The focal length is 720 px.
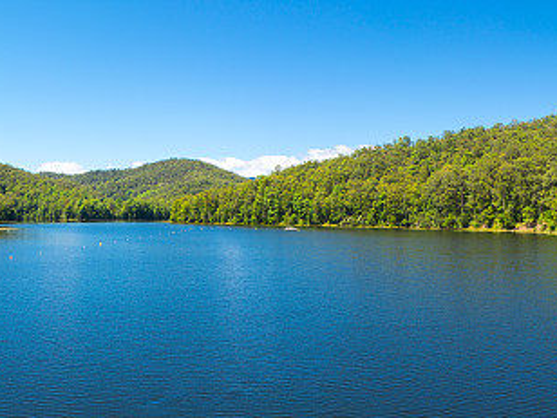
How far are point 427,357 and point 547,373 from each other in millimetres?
4206

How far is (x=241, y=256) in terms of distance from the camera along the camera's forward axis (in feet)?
253

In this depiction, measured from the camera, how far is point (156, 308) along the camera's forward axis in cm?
3824

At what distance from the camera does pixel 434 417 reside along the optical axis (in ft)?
63.6

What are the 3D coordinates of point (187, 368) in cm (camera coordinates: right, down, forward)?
(-310, 542, 2462)

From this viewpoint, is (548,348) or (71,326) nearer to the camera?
(548,348)

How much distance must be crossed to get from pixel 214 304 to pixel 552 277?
83.4 ft

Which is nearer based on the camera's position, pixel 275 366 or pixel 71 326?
pixel 275 366

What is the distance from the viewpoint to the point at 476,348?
90.0ft

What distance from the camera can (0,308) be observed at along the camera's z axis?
3749 centimetres

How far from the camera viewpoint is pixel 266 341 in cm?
2925

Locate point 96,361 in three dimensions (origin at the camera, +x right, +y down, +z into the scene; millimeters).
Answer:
(-6401, 5357, 25576)

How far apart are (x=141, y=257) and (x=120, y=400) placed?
2195 inches

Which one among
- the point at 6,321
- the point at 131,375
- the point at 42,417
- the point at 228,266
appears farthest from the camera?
the point at 228,266

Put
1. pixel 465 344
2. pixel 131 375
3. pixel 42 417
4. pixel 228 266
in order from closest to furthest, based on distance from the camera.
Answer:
pixel 42 417 < pixel 131 375 < pixel 465 344 < pixel 228 266

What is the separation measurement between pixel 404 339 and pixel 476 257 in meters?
42.4

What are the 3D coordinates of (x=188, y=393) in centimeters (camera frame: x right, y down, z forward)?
(-265, 549, 2153)

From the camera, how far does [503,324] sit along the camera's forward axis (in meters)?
32.2

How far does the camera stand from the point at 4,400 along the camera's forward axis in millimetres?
20587

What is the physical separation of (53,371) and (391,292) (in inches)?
974

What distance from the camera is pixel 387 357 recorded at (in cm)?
2622

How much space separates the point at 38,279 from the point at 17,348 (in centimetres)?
2509

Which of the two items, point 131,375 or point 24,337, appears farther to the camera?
point 24,337
